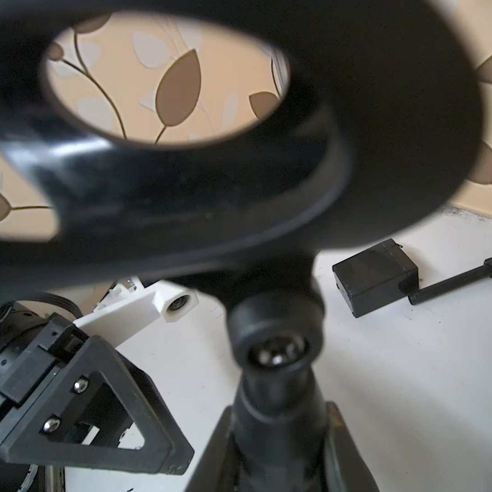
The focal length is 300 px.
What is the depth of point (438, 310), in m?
0.408
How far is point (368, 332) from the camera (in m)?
0.417
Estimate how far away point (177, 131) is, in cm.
66.5
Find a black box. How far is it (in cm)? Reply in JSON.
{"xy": [377, 276], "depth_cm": 42.3}
